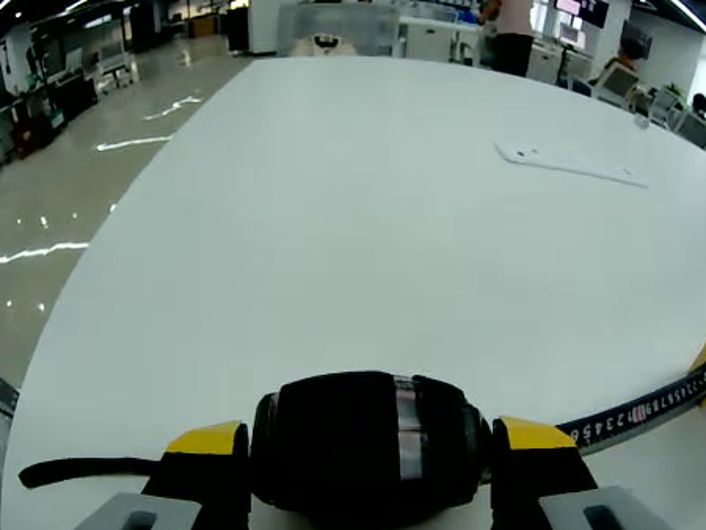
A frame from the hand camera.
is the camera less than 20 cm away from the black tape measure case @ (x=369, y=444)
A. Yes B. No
A
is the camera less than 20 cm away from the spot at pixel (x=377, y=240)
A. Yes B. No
B
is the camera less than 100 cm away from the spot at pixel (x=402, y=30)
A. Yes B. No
B
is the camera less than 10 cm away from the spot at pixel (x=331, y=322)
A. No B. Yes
A
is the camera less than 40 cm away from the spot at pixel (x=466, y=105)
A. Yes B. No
B
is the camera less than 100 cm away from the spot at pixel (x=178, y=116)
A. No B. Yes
A
